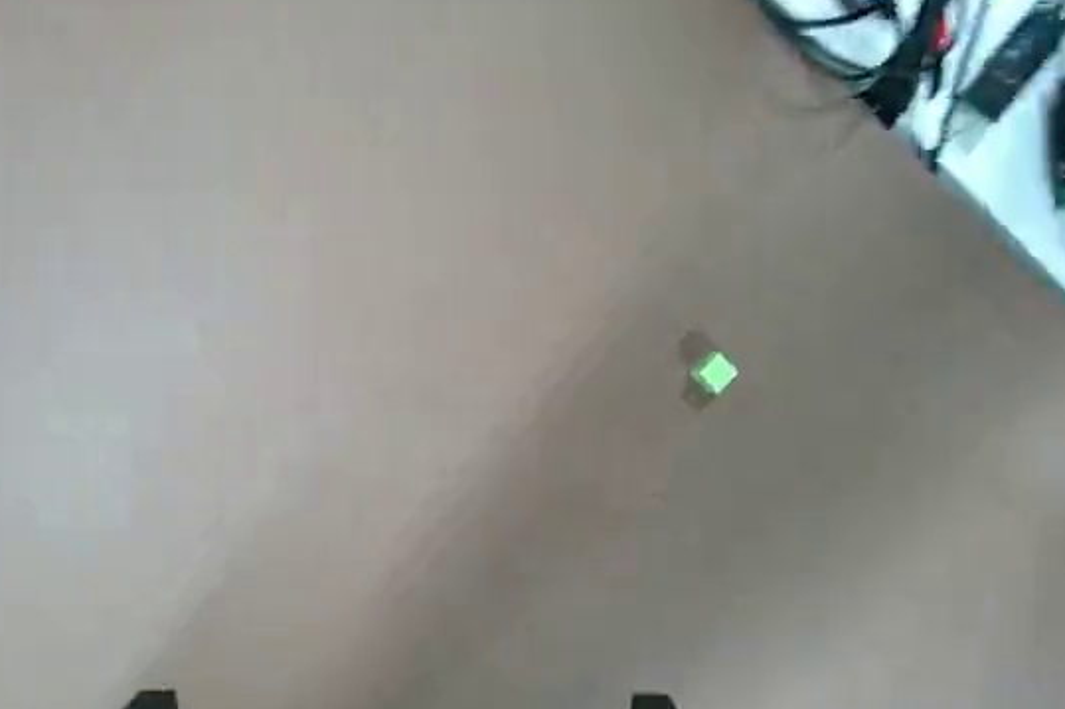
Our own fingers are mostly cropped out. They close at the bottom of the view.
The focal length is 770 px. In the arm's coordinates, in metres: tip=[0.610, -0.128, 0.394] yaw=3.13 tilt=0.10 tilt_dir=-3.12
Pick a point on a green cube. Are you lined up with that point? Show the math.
Green cube: at (712, 378)
Going straight down, the gripper lands at: (394, 460)
Error right in the image: about 0.221 m
Error up in the image: about 0.057 m
Image right, in the arm's axes = (cos(yaw), sin(yaw)) = (cos(3.13), sin(3.13)) = (-1.000, 0.012)
Image up, in the arm's axes = (-sin(yaw), cos(yaw)) = (-0.012, -1.000)
Move = error right * image right + error up * image up = 0.221 * (-1.000, 0.012) + 0.057 * (-0.012, -1.000) = (-0.222, -0.054) m
Goal = tip + move = (0.610, -0.128) + (-0.222, -0.054) = (0.388, -0.182) m
Distance to move = sqrt((-0.222)^2 + (-0.054)^2) = 0.228 m
Lined up (within 0.02 m)? 0.228 >= 0.02, so no
